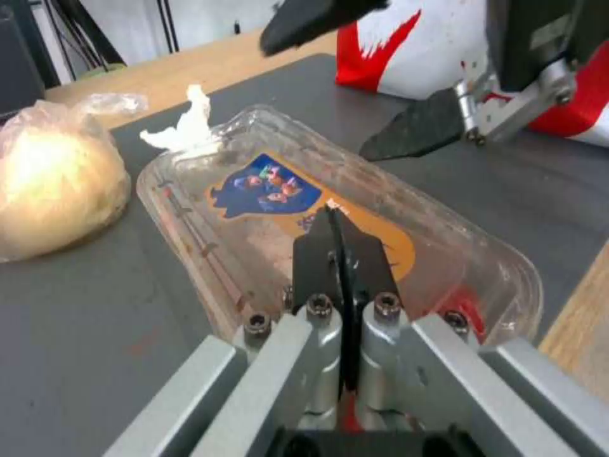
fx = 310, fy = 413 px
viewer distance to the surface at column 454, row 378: 3 inches.
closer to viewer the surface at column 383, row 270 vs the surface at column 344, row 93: The surface at column 383, row 270.
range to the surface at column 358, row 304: 4 inches.
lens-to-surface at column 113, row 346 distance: 6 inches.
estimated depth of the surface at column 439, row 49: 10 inches.
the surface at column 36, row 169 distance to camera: 8 inches.
